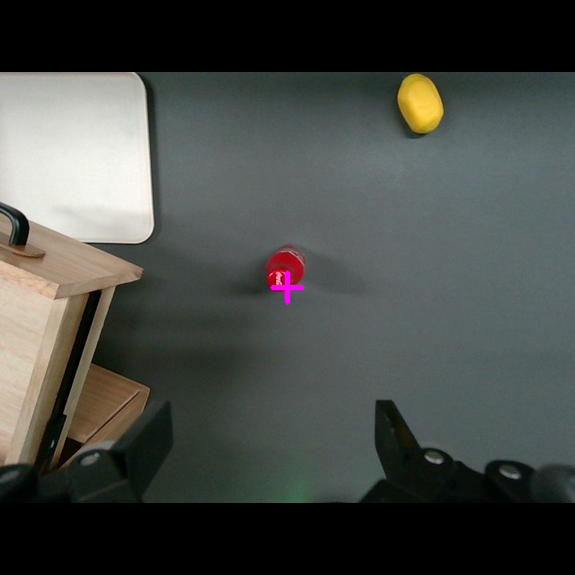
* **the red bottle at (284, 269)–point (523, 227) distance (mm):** 419
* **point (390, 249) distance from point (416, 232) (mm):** 50
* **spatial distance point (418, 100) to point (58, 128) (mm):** 564
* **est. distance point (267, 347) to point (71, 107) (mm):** 508
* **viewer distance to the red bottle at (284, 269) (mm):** 408
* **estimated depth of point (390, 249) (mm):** 574
